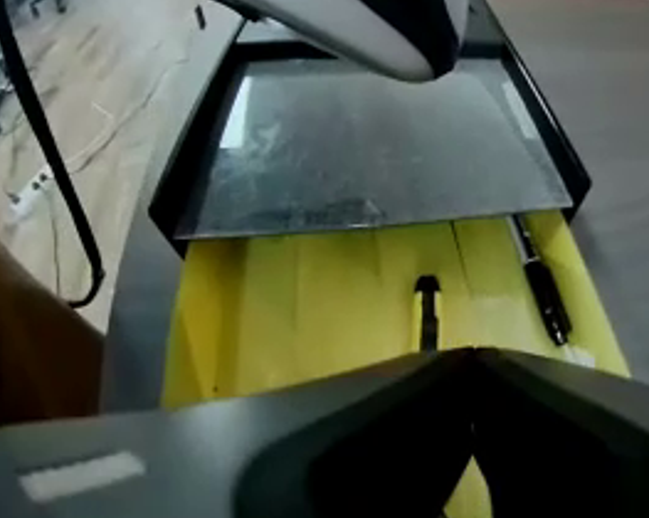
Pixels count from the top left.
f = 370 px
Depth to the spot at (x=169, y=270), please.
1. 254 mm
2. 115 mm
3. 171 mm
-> 1
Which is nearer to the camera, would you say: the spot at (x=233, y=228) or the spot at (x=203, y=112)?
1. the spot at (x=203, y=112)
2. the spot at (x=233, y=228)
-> 2
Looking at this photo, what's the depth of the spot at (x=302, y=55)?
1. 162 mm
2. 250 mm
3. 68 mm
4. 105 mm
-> 2
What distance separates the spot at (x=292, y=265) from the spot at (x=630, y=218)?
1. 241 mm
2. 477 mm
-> 1
